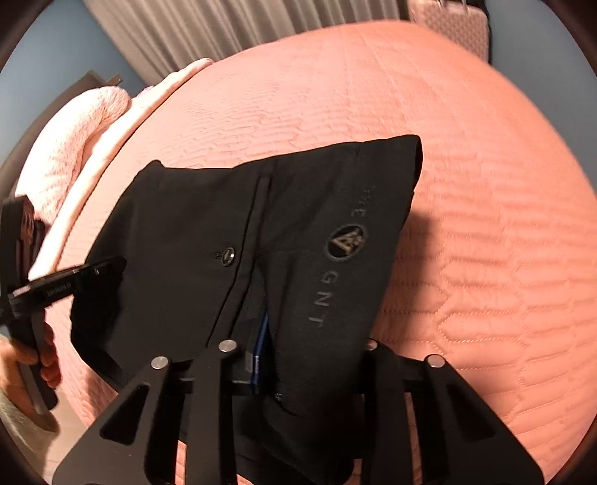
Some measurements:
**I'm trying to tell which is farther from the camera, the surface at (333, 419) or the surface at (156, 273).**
surface at (156, 273)

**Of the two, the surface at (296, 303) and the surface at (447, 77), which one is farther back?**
surface at (447, 77)

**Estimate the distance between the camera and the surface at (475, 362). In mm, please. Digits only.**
93

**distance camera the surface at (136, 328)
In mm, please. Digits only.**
153

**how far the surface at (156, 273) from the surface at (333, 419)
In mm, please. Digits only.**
175

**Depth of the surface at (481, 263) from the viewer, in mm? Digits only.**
120

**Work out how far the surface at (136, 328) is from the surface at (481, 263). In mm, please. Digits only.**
271

